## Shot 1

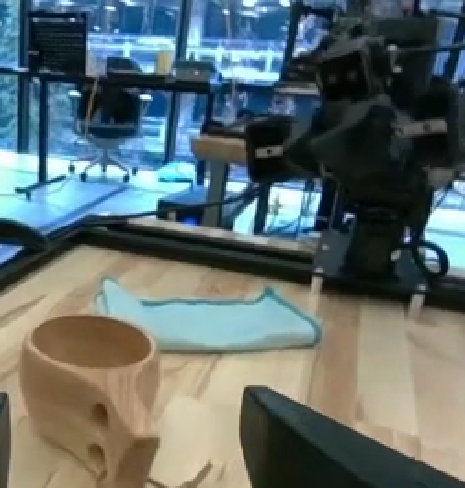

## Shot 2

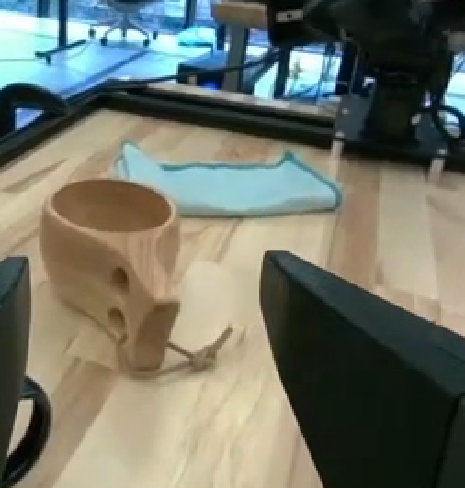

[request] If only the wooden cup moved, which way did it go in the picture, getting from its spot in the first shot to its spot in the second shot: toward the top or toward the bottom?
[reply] Toward the top.
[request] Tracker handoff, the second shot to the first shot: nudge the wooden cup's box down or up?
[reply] Down.
